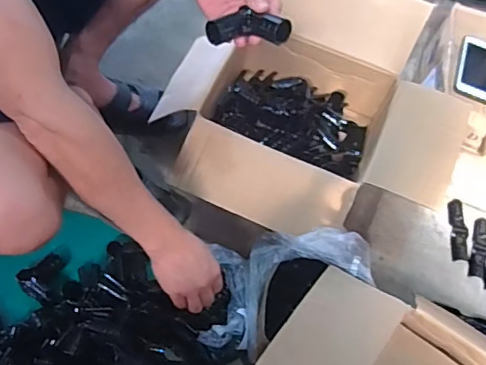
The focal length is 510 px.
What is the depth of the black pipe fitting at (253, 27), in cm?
67.5
